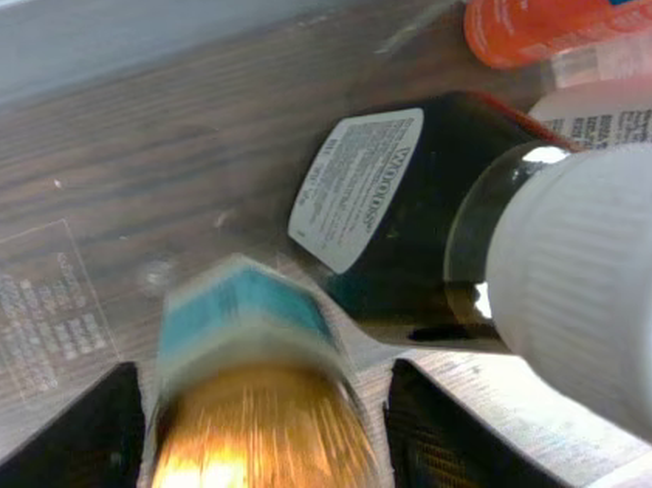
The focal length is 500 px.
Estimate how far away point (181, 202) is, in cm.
15.0
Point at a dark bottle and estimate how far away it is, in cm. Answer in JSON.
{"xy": [420, 169], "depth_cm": 9.3}
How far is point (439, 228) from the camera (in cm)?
8.5
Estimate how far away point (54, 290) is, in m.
0.145
